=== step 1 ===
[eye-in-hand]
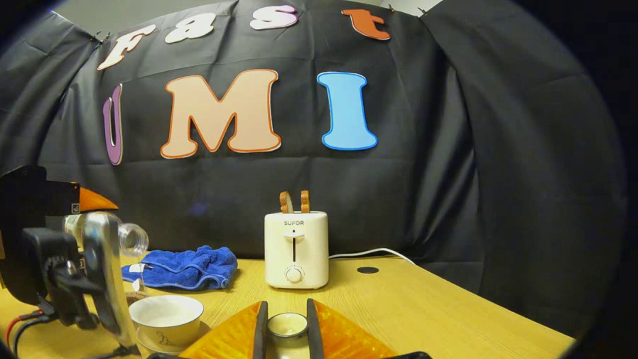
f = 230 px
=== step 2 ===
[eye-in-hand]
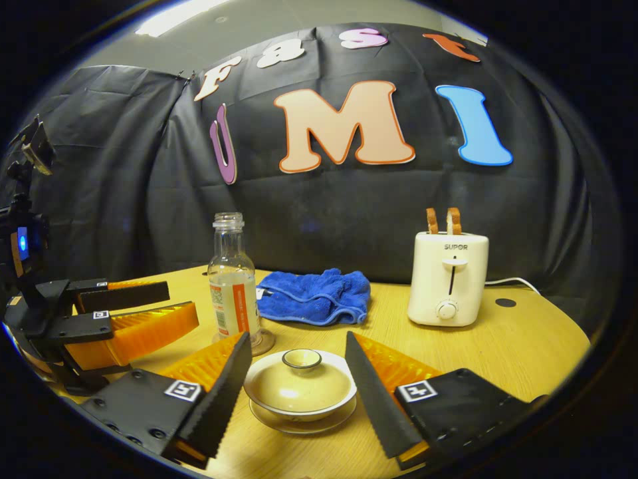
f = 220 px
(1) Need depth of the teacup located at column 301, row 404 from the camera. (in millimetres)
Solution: around 103 mm
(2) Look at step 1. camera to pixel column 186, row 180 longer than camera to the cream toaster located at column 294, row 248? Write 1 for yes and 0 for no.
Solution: 1
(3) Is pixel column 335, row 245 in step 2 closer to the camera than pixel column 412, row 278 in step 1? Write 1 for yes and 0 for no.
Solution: 0
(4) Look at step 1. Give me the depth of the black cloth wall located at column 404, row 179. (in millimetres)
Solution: around 679 mm
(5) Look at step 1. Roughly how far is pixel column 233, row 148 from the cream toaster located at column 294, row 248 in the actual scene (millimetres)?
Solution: around 418 mm
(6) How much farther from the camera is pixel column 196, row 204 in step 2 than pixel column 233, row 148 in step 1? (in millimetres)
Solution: 115 mm
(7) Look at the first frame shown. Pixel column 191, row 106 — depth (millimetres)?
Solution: around 643 mm
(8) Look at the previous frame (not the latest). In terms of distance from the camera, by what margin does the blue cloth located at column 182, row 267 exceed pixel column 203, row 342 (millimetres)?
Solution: around 323 mm
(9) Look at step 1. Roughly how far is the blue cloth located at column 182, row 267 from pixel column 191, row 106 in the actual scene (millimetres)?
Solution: around 578 mm
